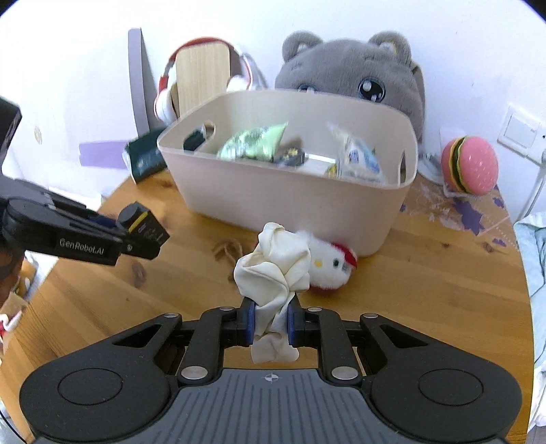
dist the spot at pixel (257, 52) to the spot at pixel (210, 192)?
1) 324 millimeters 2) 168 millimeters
1)
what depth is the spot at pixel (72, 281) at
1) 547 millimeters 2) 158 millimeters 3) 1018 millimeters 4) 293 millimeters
4)
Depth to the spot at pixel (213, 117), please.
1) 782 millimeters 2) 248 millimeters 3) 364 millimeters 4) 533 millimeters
3)
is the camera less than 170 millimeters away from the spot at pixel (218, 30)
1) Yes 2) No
2)
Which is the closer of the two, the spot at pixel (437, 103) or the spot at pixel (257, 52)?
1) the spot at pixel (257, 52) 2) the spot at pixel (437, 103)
2)
